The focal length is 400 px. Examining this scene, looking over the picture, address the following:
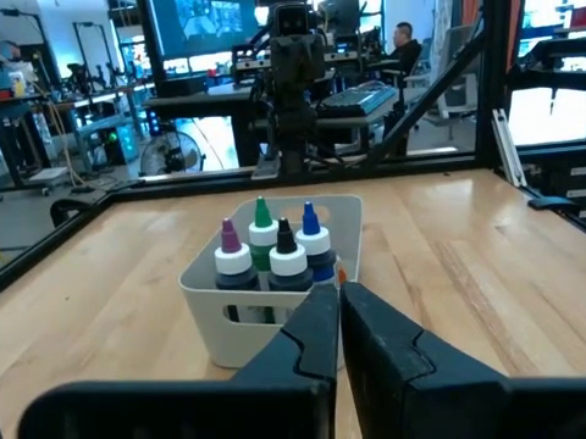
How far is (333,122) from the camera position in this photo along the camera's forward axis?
0.950m

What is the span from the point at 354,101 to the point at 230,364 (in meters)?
0.842

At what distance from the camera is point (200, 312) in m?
0.301

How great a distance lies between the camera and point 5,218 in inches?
131.07

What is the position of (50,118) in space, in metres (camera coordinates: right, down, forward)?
(-2.352, -0.978, 3.843)

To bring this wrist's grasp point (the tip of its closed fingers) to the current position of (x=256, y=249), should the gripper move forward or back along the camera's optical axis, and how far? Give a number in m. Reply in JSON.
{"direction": "forward", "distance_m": 0.228}

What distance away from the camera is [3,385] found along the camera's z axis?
33.5cm

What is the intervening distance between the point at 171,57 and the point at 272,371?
1.296 m

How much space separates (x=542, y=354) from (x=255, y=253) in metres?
0.236

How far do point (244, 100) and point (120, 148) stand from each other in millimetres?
3634

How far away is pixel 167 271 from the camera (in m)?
0.495

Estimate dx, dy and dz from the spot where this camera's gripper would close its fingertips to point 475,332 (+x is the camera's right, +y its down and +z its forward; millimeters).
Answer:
(141, 74, 216)

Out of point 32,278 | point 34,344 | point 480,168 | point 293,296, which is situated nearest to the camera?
point 293,296

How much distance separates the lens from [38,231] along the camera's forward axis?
9.774 feet

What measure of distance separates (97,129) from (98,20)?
1.342 meters

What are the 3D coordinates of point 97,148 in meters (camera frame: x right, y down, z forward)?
(-2.097, -0.764, 4.243)

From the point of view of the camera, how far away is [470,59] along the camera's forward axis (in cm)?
66.4

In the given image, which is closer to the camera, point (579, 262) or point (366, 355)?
point (366, 355)

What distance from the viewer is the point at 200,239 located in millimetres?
570

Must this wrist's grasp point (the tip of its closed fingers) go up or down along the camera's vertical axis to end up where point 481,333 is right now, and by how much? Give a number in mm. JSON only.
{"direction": "down", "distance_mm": 75}

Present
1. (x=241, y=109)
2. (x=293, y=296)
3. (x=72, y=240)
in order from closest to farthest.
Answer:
(x=293, y=296), (x=72, y=240), (x=241, y=109)

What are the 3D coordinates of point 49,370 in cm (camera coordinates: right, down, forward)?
(-21.5, 13.3, 34.7)

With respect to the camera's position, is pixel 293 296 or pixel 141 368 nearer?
pixel 293 296

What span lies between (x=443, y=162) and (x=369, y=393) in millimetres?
720

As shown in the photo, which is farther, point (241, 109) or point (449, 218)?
point (241, 109)

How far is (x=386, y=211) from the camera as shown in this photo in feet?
1.929

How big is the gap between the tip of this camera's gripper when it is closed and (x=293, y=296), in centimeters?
16.6
